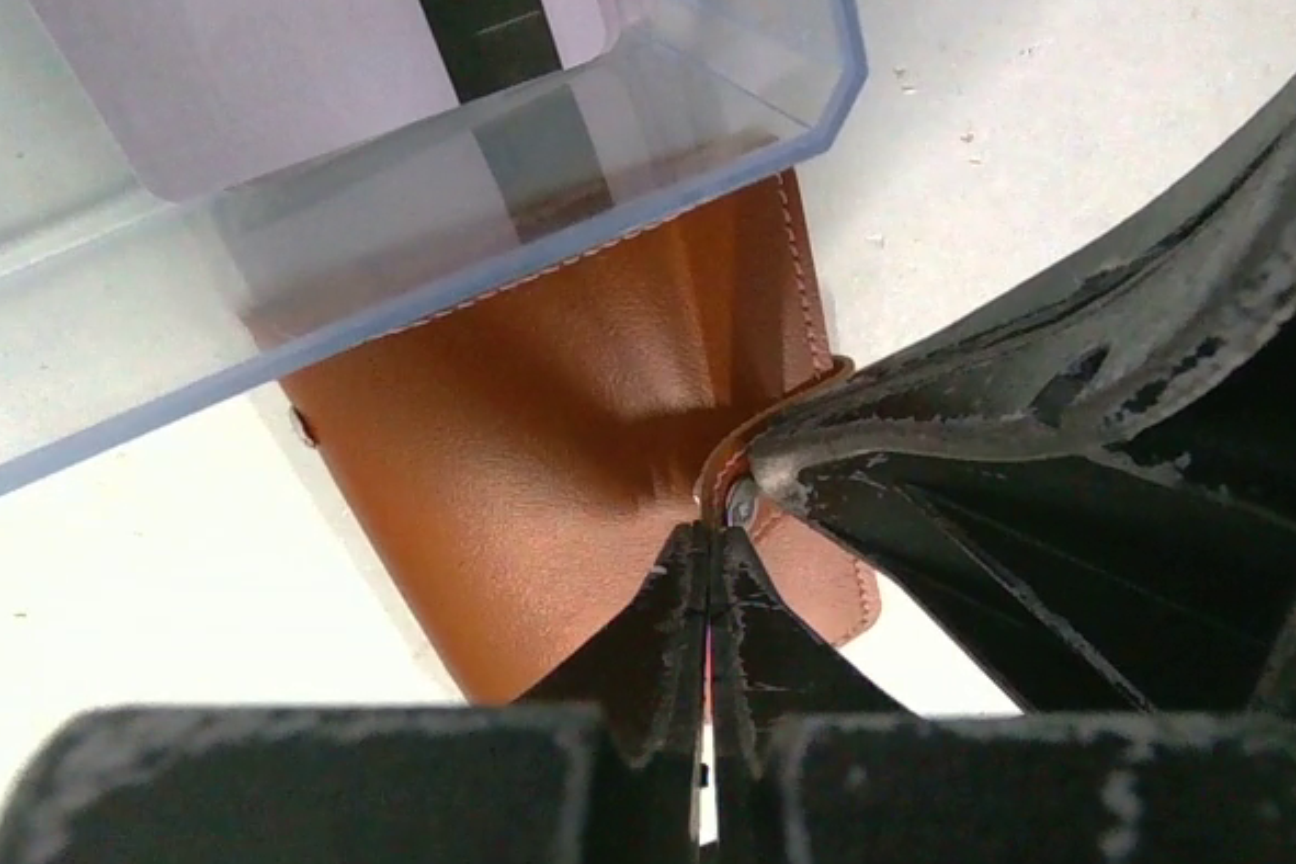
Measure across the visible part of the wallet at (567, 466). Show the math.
True size ≈ 8.0 cm
Edges: (375, 548), (830, 355)
Size in pixels = √((830 − 375)² + (548 − 355)²) = 494 px
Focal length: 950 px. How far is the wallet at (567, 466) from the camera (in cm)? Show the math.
Depth = focal length × true size ÷ size in pixels = 950 × 8.0 ÷ 494 = 15.4 cm
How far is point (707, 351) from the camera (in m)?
0.147
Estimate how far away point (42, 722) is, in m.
0.152
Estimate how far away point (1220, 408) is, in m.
0.069
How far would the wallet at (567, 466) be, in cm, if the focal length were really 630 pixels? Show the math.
Depth = focal length × true size ÷ size in pixels = 630 × 8.0 ÷ 494 = 10.2 cm
